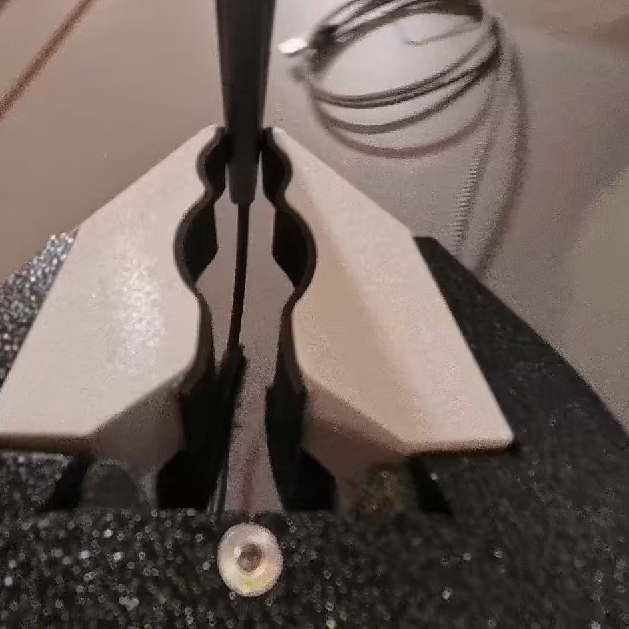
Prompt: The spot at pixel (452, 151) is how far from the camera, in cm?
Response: 25

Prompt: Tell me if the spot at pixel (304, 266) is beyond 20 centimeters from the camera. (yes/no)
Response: No.

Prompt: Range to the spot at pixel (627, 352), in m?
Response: 0.19

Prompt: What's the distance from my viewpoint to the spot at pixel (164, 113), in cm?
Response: 33

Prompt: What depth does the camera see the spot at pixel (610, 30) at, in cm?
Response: 25

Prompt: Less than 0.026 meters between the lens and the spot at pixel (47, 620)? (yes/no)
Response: No.

